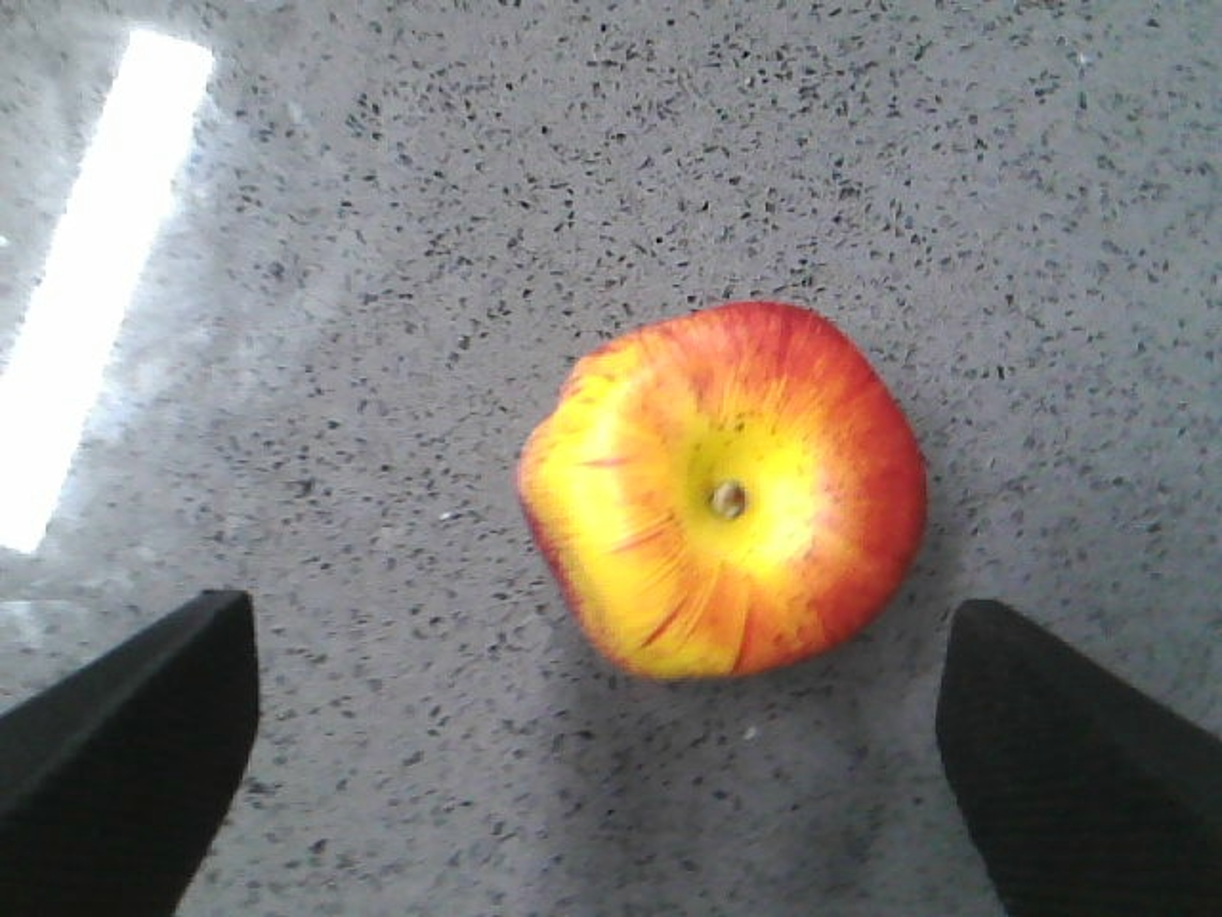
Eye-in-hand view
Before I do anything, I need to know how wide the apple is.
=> 0.065m
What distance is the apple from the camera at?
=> 0.156m
